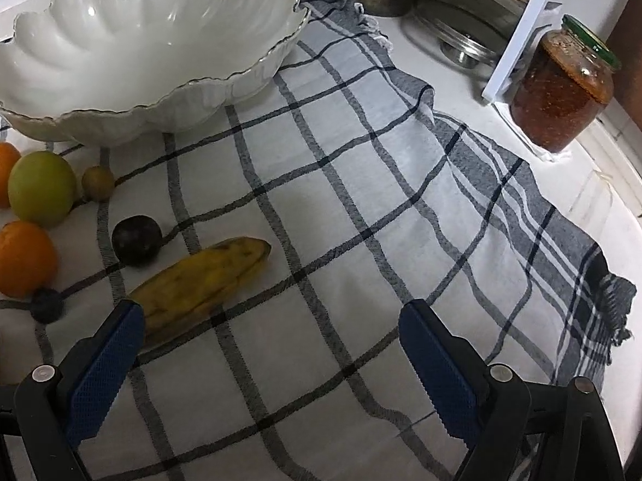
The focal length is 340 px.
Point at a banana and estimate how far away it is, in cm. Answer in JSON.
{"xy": [177, 298], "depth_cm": 15.2}
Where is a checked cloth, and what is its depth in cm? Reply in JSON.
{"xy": [286, 419], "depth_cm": 14.4}
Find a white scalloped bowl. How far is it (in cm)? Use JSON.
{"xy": [125, 57], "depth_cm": 28.8}
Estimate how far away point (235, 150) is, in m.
0.24
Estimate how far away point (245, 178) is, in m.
0.22
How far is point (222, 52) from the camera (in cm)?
29.2
